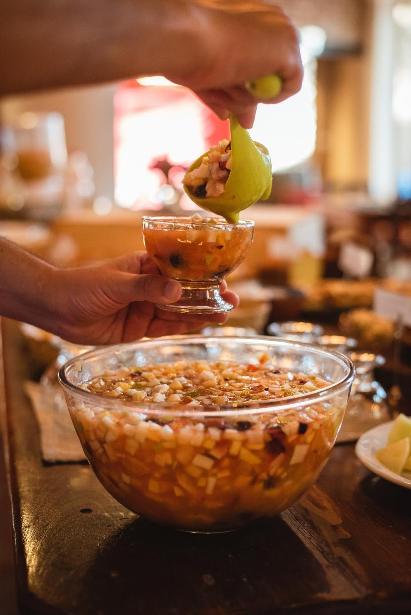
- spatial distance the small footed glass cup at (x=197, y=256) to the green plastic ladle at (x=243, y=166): 8.9 centimeters
